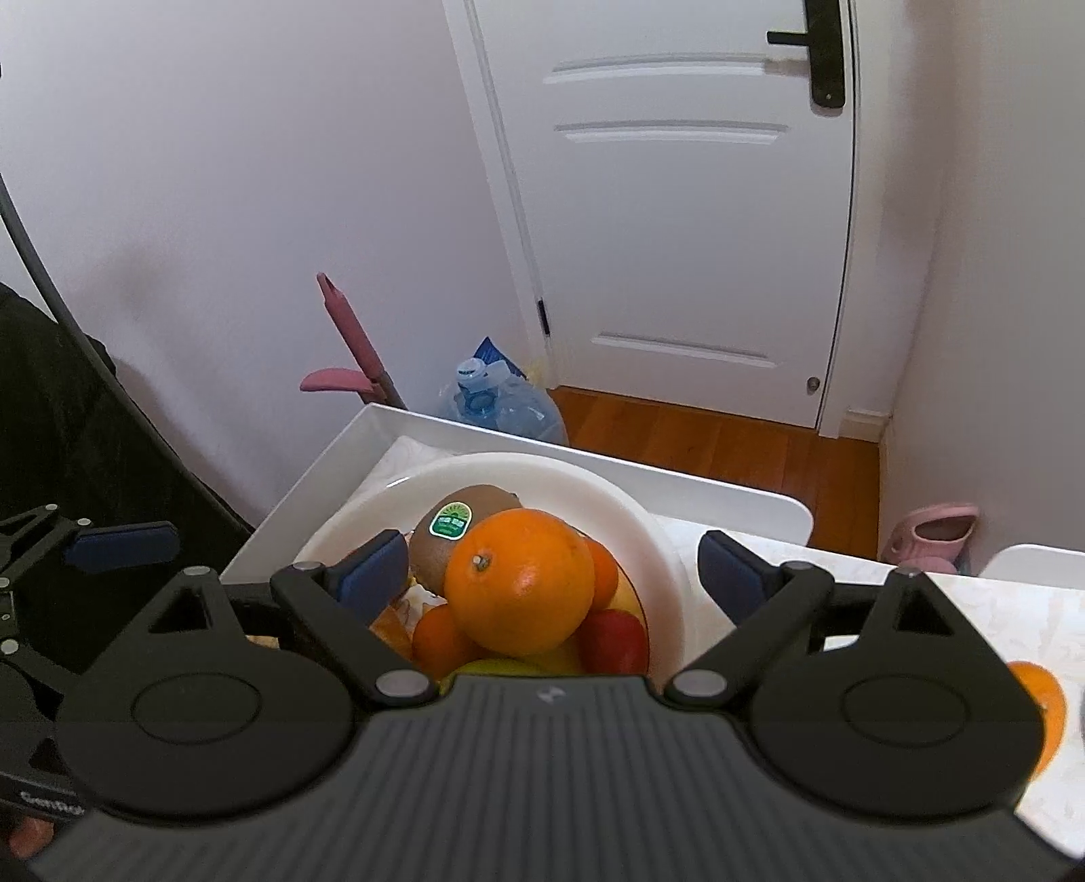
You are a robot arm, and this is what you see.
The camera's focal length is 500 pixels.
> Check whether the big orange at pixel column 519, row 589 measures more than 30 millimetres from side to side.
yes
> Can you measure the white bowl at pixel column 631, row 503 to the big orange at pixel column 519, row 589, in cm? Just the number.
8.1
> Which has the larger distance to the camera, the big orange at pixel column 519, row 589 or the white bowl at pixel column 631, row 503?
white bowl
